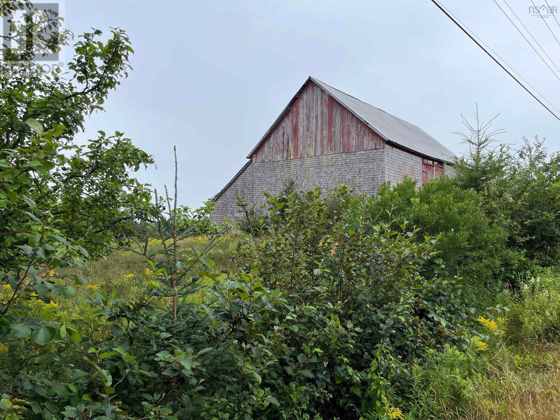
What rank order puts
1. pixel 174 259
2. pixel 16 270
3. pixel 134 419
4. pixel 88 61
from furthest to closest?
pixel 88 61 > pixel 16 270 > pixel 174 259 > pixel 134 419

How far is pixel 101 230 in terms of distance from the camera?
439 cm

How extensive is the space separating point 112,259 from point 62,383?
355 inches

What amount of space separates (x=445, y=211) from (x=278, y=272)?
3576mm

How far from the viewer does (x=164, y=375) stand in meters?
2.31

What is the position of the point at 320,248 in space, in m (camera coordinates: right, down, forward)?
(0.40, 0.38, 3.63)

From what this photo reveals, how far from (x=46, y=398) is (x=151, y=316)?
0.75 meters

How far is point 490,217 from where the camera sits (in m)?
7.69

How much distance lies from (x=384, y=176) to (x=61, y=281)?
13573 millimetres

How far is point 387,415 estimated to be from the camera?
2.88 metres

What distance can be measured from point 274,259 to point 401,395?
1.70m

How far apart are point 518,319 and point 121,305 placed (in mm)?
5624

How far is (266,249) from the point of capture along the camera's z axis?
3.61 meters

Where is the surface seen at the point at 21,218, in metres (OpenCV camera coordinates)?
(-2.35, 0.08, 3.35)

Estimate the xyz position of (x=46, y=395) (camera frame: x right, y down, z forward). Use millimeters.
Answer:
(-1164, 922, 1834)

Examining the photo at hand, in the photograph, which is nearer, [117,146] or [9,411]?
[9,411]

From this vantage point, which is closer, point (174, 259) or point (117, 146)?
point (174, 259)

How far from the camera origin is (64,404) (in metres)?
2.14

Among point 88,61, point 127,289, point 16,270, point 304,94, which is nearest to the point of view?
point 16,270

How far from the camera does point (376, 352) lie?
122 inches

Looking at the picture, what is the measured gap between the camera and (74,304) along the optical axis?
554 cm

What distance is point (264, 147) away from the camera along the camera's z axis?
20688mm

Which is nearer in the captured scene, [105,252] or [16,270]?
[16,270]
